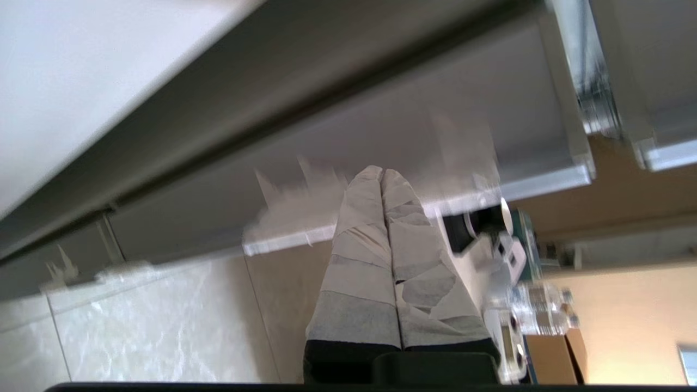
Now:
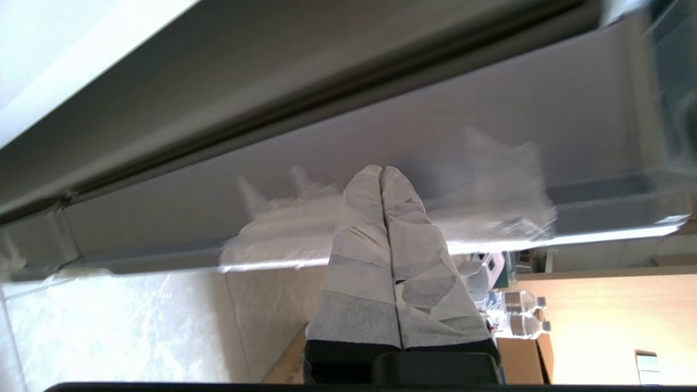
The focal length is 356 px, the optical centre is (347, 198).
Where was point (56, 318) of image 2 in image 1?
[100, 329]
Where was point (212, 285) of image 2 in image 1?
[240, 294]
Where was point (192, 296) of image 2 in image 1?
[222, 306]
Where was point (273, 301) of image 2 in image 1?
[299, 309]
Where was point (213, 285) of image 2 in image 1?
[241, 294]
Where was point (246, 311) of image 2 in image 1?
[274, 320]
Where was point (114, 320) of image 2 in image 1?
[151, 331]
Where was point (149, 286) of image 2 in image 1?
[182, 298]
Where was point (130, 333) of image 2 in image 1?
[167, 343]
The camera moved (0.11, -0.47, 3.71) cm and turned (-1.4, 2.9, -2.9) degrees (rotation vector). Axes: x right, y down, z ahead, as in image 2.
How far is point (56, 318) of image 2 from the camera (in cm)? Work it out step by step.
Same point in image 1: (100, 329)
Lens distortion: small
Corrected for the turn = (100, 329) rotated by (1.4, -2.9, 2.9) degrees = (68, 311)
Shift in x = 68 − 56 = 12 px
Pixels from centre = 68 − 347 = -279 px
Depth = (focal length × move right − pixels from centre × move ahead) / shift = (356 × 0.11 − (-279) × 3.71) / 12 = (39.16 − (-1035.09)) / 12 = 1074.25 / 12 = 89.5 cm
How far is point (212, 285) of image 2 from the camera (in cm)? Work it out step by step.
Same point in image 1: (240, 294)
Lens distortion: small
Corrected for the turn = (240, 294) rotated by (1.4, -2.9, 2.9) degrees = (216, 280)
Shift in y = 280 − 285 = -5 px, too small to triangulate
Estimated depth ≈ 126.7 cm
